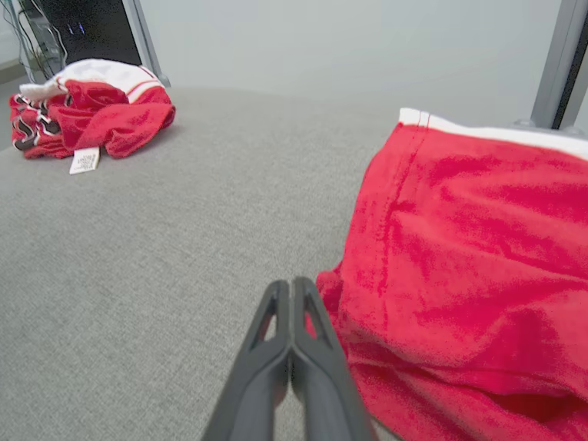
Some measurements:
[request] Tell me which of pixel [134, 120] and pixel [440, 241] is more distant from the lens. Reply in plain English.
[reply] Between pixel [134, 120] and pixel [440, 241], the greater distance from the camera belongs to pixel [134, 120].
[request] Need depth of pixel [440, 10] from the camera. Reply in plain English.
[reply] Looking through the camera, pixel [440, 10] is about 0.658 m away.
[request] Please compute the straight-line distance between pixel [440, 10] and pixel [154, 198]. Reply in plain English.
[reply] Measured in 3D, the distance from pixel [440, 10] to pixel [154, 198] is 0.597 m.
